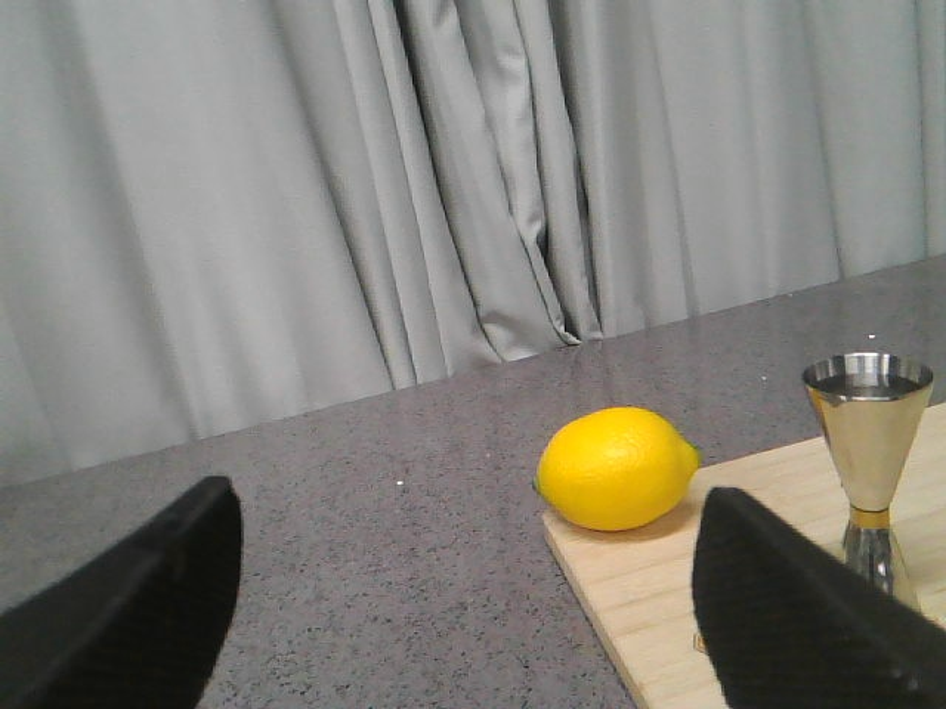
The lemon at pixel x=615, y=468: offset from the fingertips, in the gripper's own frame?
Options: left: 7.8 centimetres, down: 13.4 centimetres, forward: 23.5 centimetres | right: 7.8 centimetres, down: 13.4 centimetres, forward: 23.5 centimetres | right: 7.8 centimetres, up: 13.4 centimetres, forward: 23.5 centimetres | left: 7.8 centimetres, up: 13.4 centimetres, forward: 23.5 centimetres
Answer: right: 7.8 centimetres, down: 13.4 centimetres, forward: 23.5 centimetres
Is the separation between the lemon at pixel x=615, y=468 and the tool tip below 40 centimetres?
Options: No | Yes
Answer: Yes
